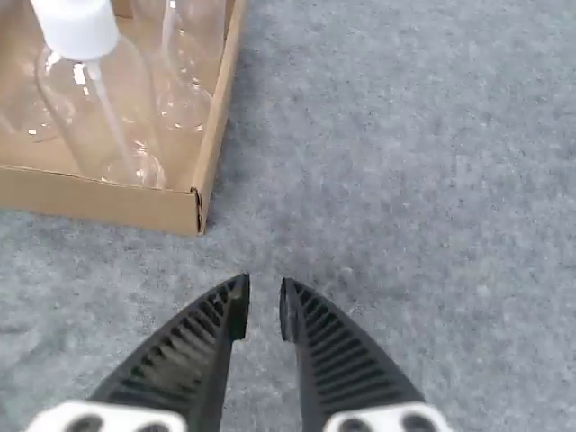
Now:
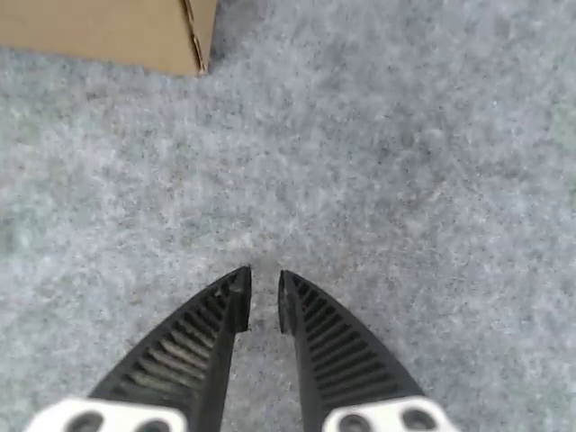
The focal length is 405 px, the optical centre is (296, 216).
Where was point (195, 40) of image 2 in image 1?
[200, 217]
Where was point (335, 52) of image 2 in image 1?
[283, 221]
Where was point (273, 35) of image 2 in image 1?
[245, 211]
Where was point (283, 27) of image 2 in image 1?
[252, 207]
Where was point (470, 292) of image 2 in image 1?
hidden
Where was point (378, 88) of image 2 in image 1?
[310, 243]
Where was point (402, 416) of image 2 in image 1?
on the gripper
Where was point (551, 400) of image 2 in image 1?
out of view
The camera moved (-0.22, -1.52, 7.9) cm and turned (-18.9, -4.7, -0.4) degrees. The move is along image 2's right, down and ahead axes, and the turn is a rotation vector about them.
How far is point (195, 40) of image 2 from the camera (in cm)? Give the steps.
Match in image 1: (200, 217)
Lens distortion: small
With the camera's turn undone = (200, 217) rotated by (18.9, 4.7, 0.4) degrees = (231, 79)
Parallax in y = 79 - 40 = 39 px
Pixels from centre = 79 - 216 = -137 px
Depth = (focal length · move down - pixels from centre · move ahead) / parallax = (405 · (-1.52) - (-137) · 7.9) / 39 = (-615.6 - (-1082.3)) / 39 = 466.7 / 39 = 12.0 cm
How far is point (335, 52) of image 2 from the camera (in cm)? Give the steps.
Match in image 1: (283, 221)
Lens distortion: small
With the camera's turn undone = (283, 221) rotated by (18.9, 4.7, 0.4) degrees = (317, 83)
Parallax in y = 83 - 52 = 31 px
Pixels from centre = 83 - 216 = -133 px
Depth = (focal length · move down - pixels from centre · move ahead) / parallax = (405 · (-1.52) - (-133) · 7.9) / 31 = (-615.6 - (-1050.7)) / 31 = 435.1 / 31 = 14.0 cm
